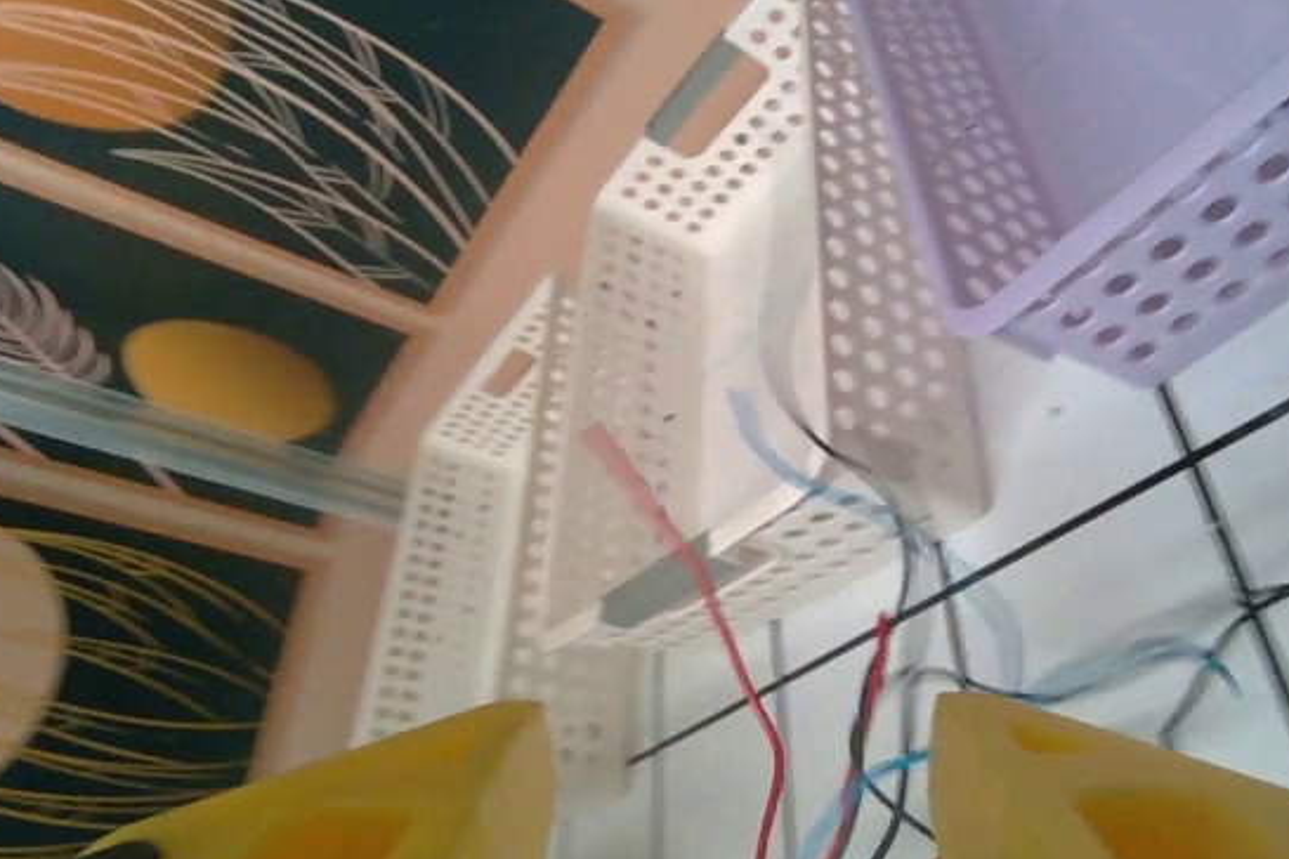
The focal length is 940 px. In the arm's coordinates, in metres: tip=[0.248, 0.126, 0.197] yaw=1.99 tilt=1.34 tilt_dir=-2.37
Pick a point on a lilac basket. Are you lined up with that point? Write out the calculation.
Lilac basket: at (1169, 50)
Spot straight below the gripper: right of the picture
Gap right in the picture: about 0.021 m, after correcting for the viewing angle (in raw pixels, the point is left of the landing spot)
Gap up in the picture: about 0.269 m
Picture right, in the arm's axes = (cos(yaw), sin(yaw)) = (cos(1.99), sin(1.99)) = (-0.407, 0.913)
Picture up, in the arm's axes = (-sin(yaw), cos(yaw)) = (-0.913, -0.407)
Move = gap right * picture right + gap up * picture up = 0.021 * (-0.407, 0.913) + 0.269 * (-0.913, -0.407) = (-0.254, -0.090) m
Target = tip + move = (0.248, 0.126) + (-0.254, -0.090) = (-0.006, 0.036) m
Length of the move = sqrt((-0.254)^2 + (-0.090)^2) = 0.269 m
Lined up (within 0.02 m)? 0.269 >= 0.02, so no
